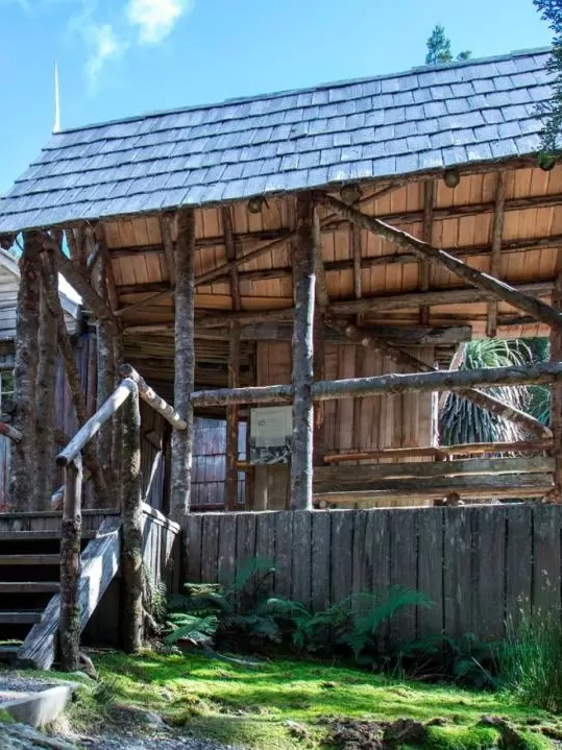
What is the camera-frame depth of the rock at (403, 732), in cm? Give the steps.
Edge pixels: (383, 738), (428, 729)
Physical size across the view ≈ 22.1 cm
Size in pixels = √((428 - 383)² + (738 - 729)²) = 46 px
Focal length ≈ 1040 px
Distance = focal length × physical size / size in pixels = 1040 × 22.1 / 46 = 499.7 cm
